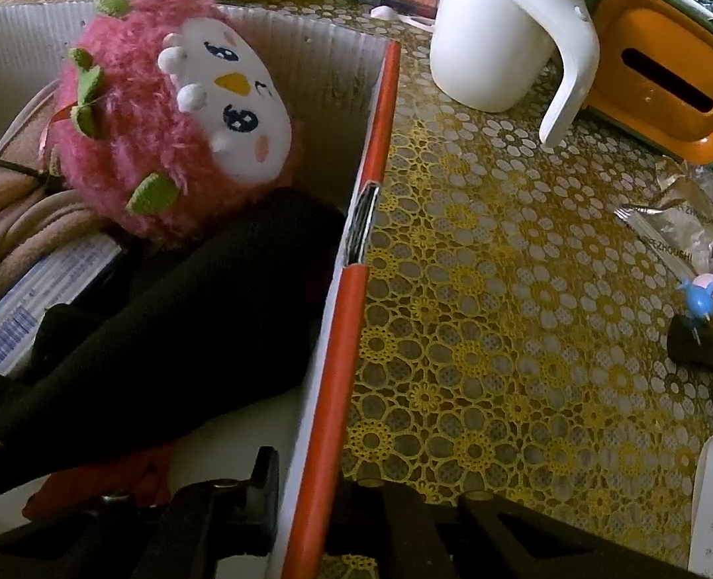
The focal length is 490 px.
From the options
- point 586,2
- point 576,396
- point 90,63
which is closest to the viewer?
point 90,63

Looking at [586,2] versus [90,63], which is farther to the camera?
[586,2]

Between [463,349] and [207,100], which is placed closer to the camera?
[207,100]

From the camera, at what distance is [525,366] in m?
0.24

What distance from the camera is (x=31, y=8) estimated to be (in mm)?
167

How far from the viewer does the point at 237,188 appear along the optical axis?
5.67 inches

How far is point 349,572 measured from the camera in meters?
0.17

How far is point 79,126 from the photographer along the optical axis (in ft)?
0.39

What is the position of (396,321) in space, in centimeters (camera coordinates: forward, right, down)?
(23.6, 1.9, 1.5)

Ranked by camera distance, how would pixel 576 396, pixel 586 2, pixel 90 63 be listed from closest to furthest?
pixel 90 63 < pixel 576 396 < pixel 586 2

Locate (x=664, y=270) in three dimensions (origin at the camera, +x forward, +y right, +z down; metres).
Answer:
(0.304, 0.221, -0.019)

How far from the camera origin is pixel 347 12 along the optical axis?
1.314ft

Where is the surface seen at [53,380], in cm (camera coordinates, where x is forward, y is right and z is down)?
(12.6, -9.0, 2.6)

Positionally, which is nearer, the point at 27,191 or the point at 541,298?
the point at 27,191

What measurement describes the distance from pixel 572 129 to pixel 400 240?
8.62 inches

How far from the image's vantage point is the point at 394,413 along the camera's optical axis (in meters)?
0.21

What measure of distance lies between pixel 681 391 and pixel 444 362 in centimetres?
16.5

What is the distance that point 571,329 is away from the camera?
0.842 feet

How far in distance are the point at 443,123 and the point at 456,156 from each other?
0.112 ft

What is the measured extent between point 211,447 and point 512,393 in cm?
14.2

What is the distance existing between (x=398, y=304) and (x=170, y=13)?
165mm

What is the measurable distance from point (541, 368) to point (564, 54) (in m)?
0.19

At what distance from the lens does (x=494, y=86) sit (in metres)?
0.33
